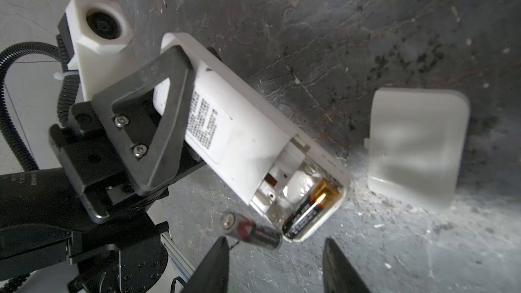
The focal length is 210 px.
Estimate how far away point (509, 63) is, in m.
0.079
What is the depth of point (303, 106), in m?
0.148
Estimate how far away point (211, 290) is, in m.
0.070
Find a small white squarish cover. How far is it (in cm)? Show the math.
Position in the image: (419, 120)
Edges: (408, 203), (423, 89)
Size in the image = sqrt((423 - 408)**2 + (203 - 89)**2) = 115 px
True size ~ 5.2 cm
Distance from the camera = focal length * true size / size in the image = 210 * 5.2 / 115 = 9.5 cm
